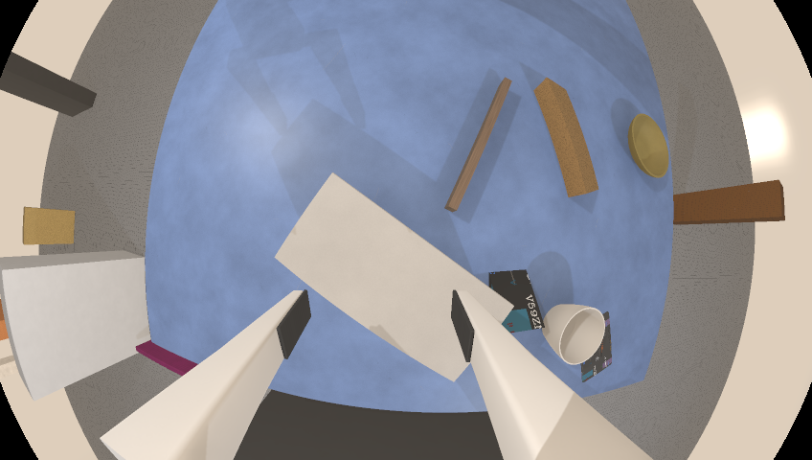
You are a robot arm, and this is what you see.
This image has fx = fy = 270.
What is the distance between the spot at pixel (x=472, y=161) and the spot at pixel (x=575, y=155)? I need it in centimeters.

11

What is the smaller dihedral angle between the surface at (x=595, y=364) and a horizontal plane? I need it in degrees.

0

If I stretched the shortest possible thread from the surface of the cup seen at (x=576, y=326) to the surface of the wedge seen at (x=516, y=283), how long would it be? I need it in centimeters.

2

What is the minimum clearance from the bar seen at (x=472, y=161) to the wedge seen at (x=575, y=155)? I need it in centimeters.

4

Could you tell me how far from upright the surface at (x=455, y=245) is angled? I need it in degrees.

90

